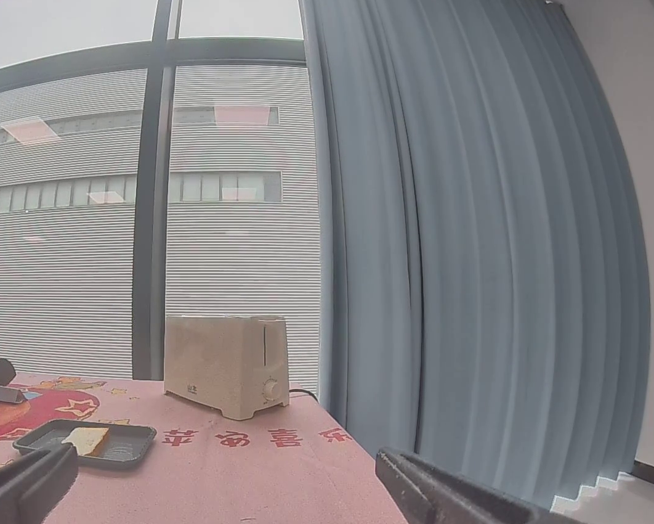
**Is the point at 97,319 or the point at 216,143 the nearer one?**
the point at 97,319

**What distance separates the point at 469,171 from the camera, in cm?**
117.3 centimeters

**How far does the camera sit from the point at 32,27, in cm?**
94.0 centimeters

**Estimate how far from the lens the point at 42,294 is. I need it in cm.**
85.6 centimeters

